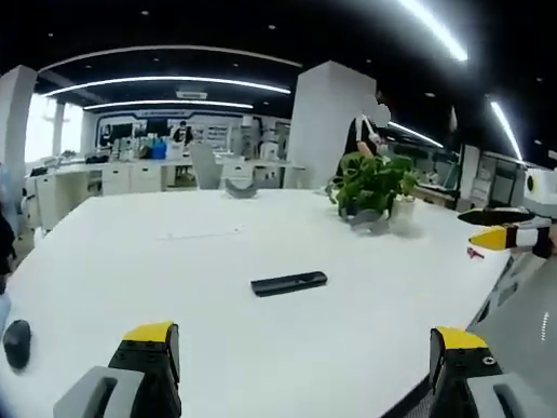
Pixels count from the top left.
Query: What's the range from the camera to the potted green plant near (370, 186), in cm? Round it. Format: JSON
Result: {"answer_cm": 80}
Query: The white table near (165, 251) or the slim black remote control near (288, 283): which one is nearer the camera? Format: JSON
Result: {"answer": "slim black remote control"}
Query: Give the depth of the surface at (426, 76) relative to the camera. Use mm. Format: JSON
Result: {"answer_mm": 2266}
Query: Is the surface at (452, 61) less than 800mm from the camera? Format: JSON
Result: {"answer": false}
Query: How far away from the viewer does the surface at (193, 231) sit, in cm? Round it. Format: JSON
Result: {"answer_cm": 64}
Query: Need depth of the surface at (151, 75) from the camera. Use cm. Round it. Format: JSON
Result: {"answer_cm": 335}
